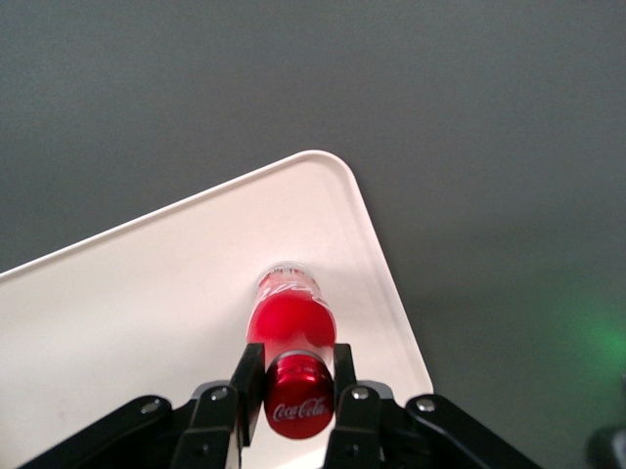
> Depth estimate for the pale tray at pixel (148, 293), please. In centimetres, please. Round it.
31 cm
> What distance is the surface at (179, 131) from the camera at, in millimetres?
289 mm
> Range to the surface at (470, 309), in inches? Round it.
13 in
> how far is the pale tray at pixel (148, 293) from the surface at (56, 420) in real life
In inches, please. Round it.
6 in
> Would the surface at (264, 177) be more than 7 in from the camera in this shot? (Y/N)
Y
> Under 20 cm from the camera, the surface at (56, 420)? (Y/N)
N
